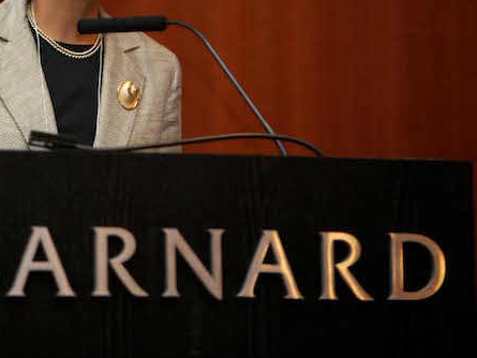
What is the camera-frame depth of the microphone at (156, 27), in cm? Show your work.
Edges: (78, 22), (285, 148)
Real size parallel to the image plane ≈ 27.3 cm
Size in the image = sqrt((285 - 78)^2 + (148 - 22)^2) = 242 px
Focal length ≈ 4430 px
Depth = focal length * real size / size in the image = 4430 * 27.3 / 242 = 499.7 cm
